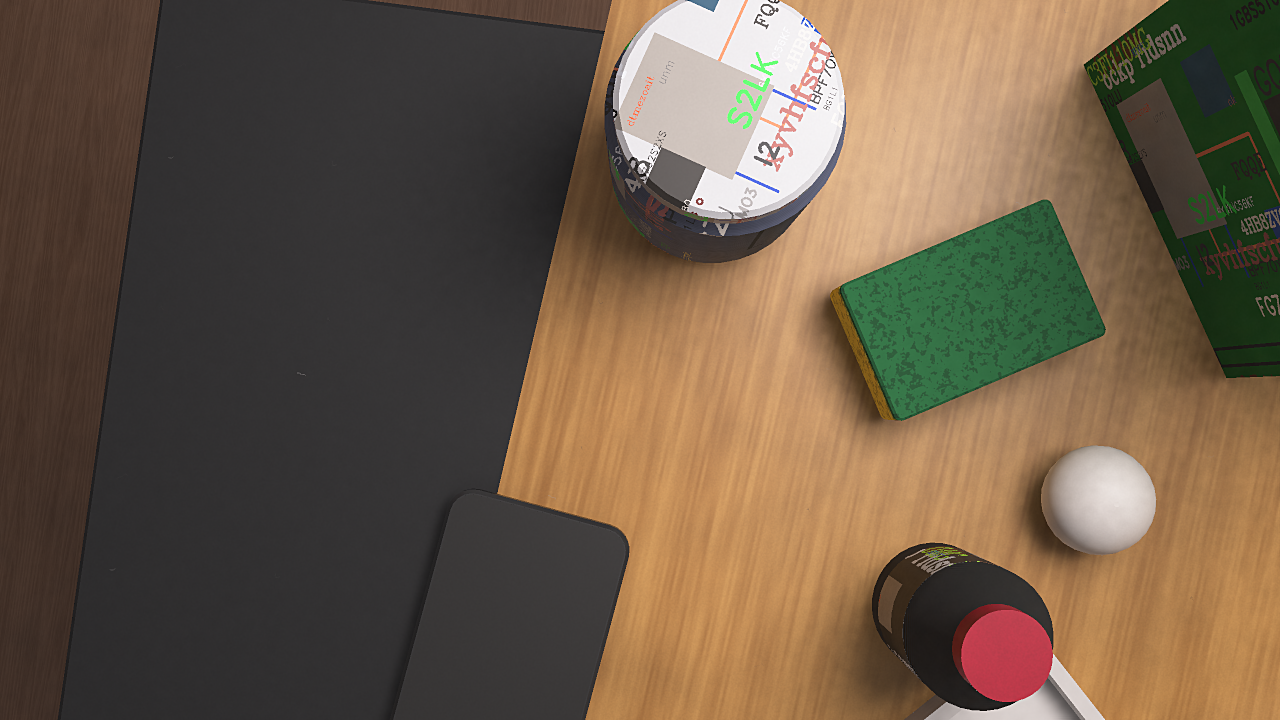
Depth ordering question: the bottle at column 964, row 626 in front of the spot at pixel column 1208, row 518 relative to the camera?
yes
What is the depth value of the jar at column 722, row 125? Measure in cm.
44 centimeters
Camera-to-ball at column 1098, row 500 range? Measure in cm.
52 centimeters
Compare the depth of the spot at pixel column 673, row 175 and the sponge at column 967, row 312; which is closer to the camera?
the spot at pixel column 673, row 175
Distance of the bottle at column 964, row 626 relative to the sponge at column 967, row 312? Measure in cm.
13 centimeters
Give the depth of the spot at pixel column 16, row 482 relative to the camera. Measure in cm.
147 centimeters
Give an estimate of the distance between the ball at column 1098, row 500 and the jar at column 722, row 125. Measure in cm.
21 centimeters
